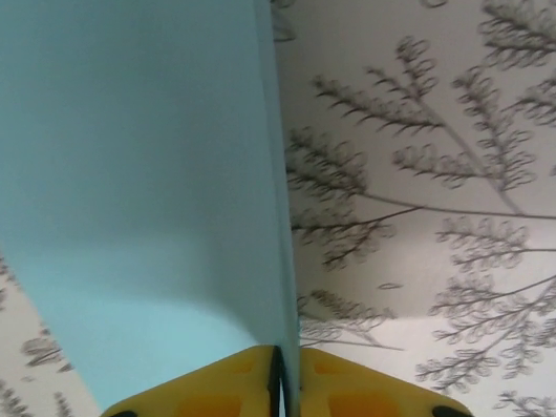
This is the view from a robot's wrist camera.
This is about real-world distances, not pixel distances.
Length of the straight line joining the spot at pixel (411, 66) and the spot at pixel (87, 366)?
121 millimetres
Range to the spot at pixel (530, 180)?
82 millimetres
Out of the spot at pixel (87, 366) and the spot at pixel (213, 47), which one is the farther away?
the spot at pixel (87, 366)
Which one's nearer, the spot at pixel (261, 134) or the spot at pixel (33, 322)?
the spot at pixel (261, 134)
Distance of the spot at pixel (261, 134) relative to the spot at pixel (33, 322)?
89 millimetres
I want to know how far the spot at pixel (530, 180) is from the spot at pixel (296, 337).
64 millimetres
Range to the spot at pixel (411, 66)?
77 millimetres
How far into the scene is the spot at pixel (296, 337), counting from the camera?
104 millimetres
